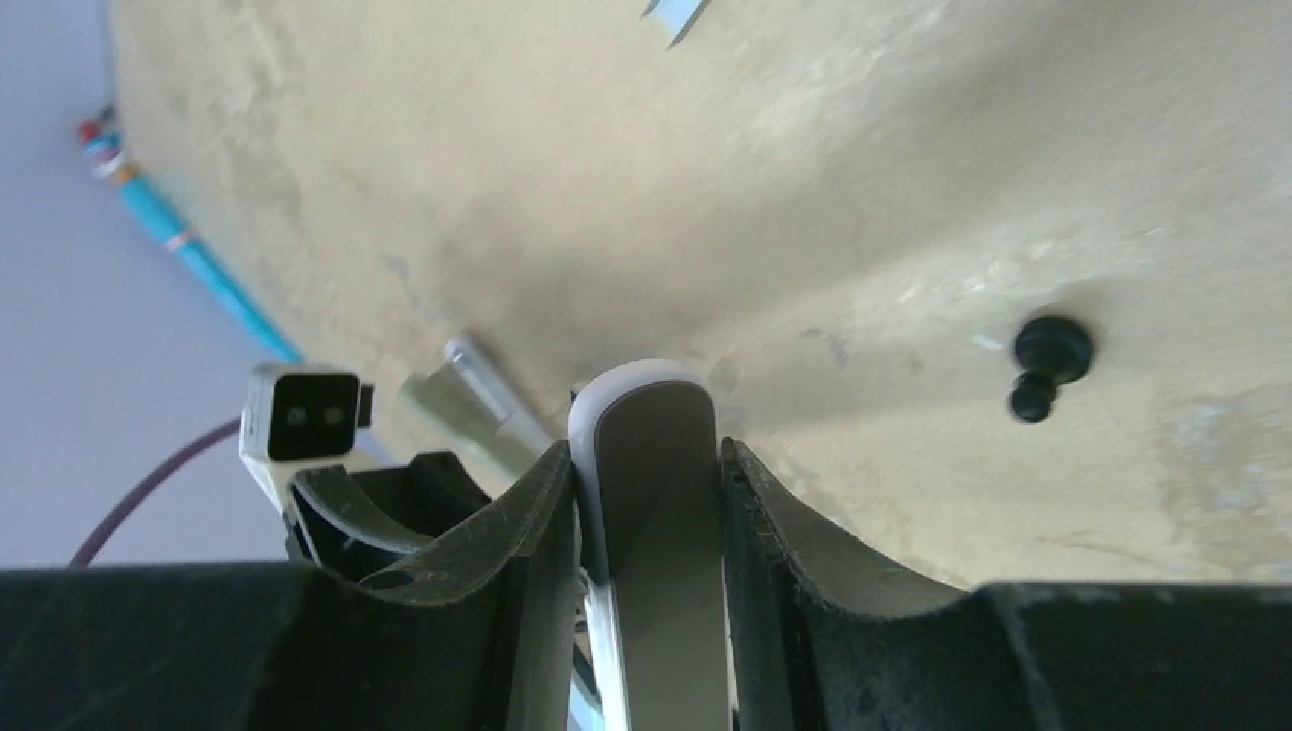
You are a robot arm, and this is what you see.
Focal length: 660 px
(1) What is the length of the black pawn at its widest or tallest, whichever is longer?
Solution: 2.9 centimetres
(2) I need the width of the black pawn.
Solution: 1.7 centimetres
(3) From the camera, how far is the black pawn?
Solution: 18.2 centimetres
